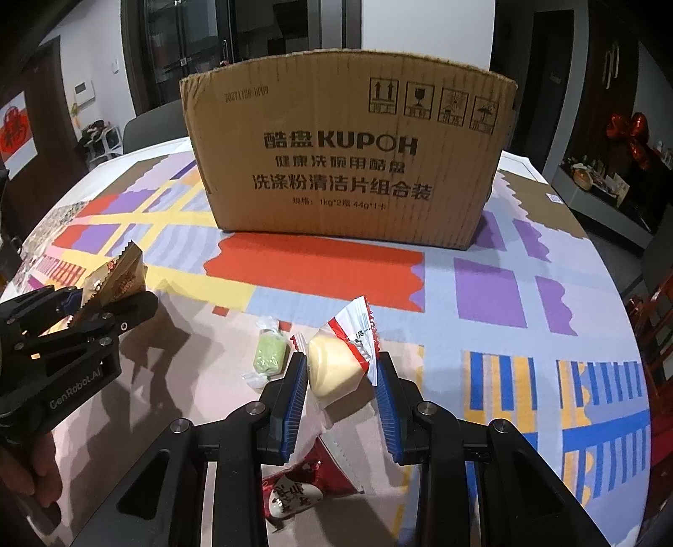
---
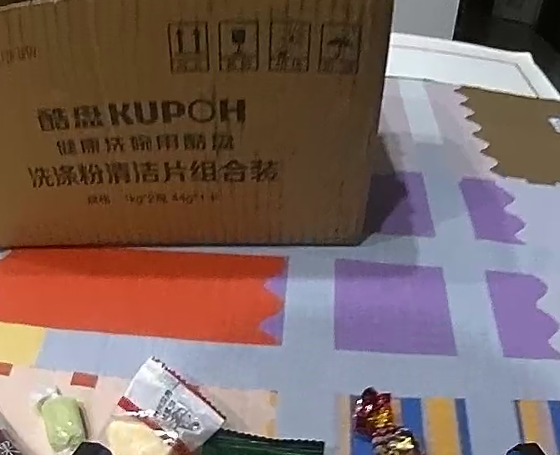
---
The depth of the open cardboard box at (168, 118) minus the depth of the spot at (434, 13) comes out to -1042 mm.
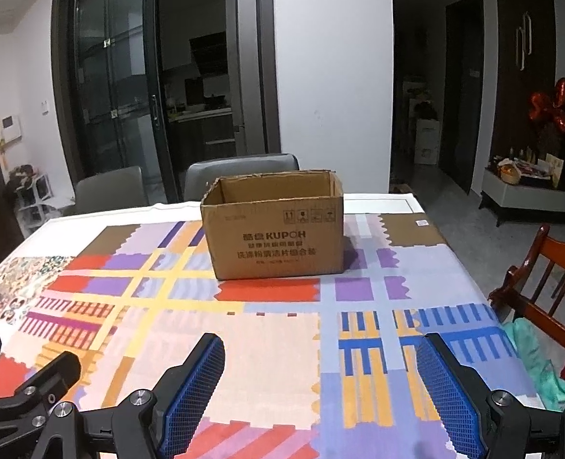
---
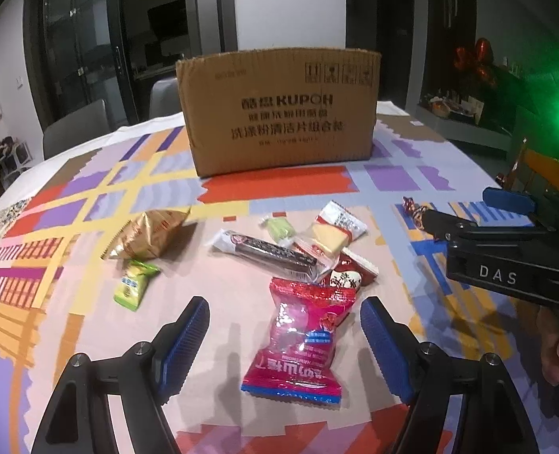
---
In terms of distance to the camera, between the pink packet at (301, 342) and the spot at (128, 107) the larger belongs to the spot at (128, 107).
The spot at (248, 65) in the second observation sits 220 mm from the camera.
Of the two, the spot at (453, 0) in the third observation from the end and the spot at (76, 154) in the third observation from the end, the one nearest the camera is the spot at (76, 154) in the third observation from the end.
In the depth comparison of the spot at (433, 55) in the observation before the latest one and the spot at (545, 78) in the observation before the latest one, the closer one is the spot at (545, 78) in the observation before the latest one.
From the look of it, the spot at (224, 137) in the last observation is 268 mm from the camera.
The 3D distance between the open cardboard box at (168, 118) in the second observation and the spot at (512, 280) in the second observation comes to 211 mm.
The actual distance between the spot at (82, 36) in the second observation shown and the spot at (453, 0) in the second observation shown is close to 1293 mm.
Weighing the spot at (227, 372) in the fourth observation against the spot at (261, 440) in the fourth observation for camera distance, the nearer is the spot at (261, 440) in the fourth observation.
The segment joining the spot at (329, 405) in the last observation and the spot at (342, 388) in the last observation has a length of 14 mm.
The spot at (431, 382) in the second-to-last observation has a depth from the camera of 91 mm.
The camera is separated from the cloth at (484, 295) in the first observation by 184 mm.
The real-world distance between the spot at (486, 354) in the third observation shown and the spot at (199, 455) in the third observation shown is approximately 403 mm.
